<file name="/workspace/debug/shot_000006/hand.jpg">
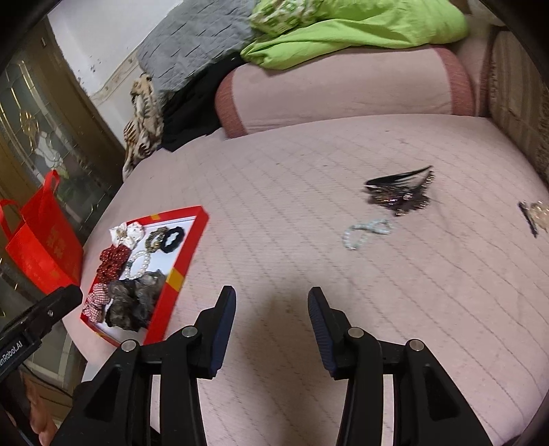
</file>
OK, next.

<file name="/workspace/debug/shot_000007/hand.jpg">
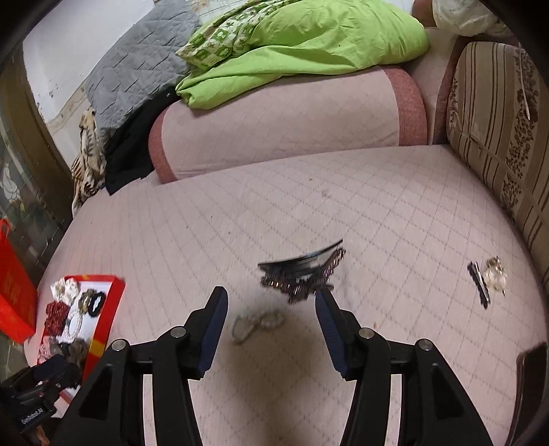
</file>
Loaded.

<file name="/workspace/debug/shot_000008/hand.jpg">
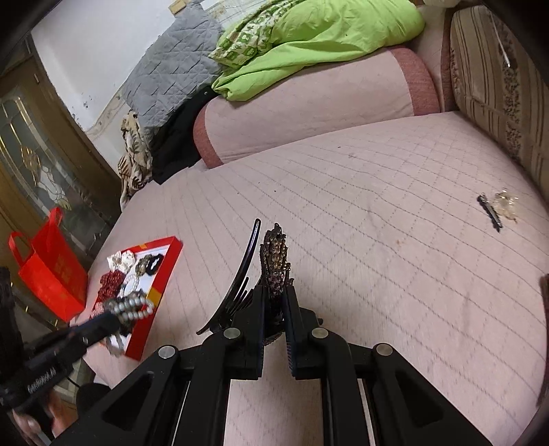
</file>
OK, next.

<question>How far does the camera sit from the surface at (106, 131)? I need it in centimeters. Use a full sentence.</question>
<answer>The surface at (106, 131) appears at a camera distance of 93.9 cm.</answer>
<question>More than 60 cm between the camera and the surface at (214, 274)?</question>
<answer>No.</answer>
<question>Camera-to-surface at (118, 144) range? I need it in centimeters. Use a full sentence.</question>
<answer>The picture puts the surface at (118, 144) at a depth of 104.6 cm.</answer>
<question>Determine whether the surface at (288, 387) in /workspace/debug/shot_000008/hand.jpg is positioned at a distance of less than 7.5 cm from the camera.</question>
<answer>No.</answer>
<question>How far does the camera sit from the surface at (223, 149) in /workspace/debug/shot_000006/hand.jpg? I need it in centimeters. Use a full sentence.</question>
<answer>The z-distance from the camera to the surface at (223, 149) in /workspace/debug/shot_000006/hand.jpg is 55.3 cm.</answer>
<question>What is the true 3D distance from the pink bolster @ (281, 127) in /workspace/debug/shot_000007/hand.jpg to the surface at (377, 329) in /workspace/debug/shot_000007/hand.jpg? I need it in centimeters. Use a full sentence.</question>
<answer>The estimated distance from the surface at (377, 329) in /workspace/debug/shot_000007/hand.jpg to the pink bolster @ (281, 127) in /workspace/debug/shot_000007/hand.jpg is 47.1 cm.</answer>
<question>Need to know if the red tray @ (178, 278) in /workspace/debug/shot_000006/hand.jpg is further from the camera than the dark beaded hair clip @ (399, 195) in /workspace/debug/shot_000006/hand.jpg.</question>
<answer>Yes.</answer>
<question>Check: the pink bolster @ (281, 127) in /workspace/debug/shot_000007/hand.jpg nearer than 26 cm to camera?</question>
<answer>No.</answer>
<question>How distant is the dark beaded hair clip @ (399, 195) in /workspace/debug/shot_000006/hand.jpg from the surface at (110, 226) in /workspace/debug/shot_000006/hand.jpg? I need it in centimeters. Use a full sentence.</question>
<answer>The 3D distance between the surface at (110, 226) in /workspace/debug/shot_000006/hand.jpg and the dark beaded hair clip @ (399, 195) in /workspace/debug/shot_000006/hand.jpg comes to 78.5 cm.</answer>
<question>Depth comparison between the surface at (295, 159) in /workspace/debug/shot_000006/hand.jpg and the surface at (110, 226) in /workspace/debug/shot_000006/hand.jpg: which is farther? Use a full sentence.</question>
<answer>Ranking the surface at (295, 159) in /workspace/debug/shot_000006/hand.jpg and the surface at (110, 226) in /workspace/debug/shot_000006/hand.jpg by depth, the farther comes out as the surface at (110, 226) in /workspace/debug/shot_000006/hand.jpg.</answer>
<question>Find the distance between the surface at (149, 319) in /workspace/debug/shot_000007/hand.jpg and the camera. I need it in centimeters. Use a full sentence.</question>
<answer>Along the camera's viewing axis, the surface at (149, 319) in /workspace/debug/shot_000007/hand.jpg is 26.7 cm out.</answer>
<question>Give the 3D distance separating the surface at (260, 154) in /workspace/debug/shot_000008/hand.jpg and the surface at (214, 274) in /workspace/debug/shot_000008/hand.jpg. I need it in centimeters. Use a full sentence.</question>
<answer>A straight line from the surface at (260, 154) in /workspace/debug/shot_000008/hand.jpg to the surface at (214, 274) in /workspace/debug/shot_000008/hand.jpg would be 38.3 cm long.</answer>
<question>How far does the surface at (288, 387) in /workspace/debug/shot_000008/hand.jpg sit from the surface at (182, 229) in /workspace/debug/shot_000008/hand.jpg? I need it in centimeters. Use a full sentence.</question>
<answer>The actual distance between the surface at (182, 229) in /workspace/debug/shot_000008/hand.jpg and the surface at (288, 387) in /workspace/debug/shot_000008/hand.jpg is close to 41.5 cm.</answer>
